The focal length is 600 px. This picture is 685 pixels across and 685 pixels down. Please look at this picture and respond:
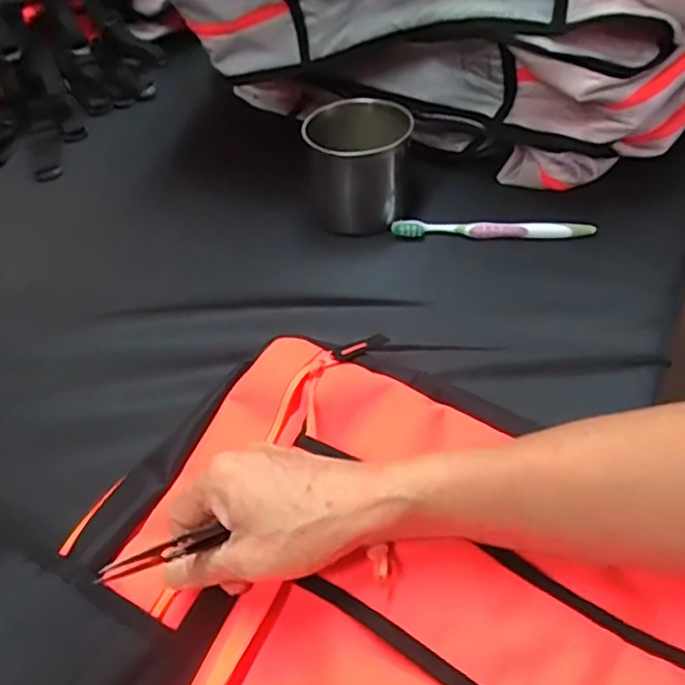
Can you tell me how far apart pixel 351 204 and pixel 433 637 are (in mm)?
392

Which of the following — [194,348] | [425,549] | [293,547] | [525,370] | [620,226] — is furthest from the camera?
[620,226]

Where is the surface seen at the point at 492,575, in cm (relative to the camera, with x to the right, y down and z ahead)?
(8.1, 12.6, 32.2)

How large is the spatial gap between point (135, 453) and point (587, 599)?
1.035ft

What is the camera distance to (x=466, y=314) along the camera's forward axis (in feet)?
1.66

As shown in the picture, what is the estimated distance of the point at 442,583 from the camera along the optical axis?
0.32 m

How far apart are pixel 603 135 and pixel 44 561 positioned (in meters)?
0.54

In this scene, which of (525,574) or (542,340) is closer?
(525,574)

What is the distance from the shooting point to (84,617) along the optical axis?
0.33m

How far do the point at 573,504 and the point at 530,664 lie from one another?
0.08 meters

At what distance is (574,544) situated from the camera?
0.31 metres

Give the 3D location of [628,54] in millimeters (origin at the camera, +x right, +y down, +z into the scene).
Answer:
(247, -249, 515)

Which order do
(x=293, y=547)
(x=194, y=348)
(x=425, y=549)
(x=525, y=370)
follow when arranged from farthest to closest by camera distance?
(x=194, y=348) → (x=525, y=370) → (x=425, y=549) → (x=293, y=547)

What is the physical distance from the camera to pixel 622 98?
500 millimetres

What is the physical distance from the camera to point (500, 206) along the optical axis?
0.65 m

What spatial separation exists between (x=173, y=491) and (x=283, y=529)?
0.12 meters

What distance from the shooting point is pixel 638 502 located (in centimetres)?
29.4

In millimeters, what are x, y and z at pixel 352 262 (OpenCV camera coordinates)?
(10, -77, 578)

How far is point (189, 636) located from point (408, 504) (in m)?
0.16

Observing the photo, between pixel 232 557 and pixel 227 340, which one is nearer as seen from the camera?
pixel 232 557

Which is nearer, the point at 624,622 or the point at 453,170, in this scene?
the point at 624,622

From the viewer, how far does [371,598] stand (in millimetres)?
315

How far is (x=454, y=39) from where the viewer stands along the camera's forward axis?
1.785ft
